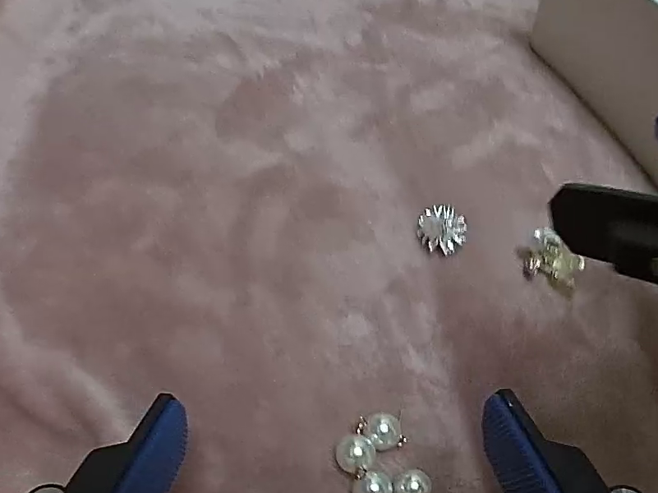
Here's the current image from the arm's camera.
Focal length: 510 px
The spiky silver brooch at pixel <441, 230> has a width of 2.1 cm.
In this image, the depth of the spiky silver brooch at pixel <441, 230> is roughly 20.3 cm.
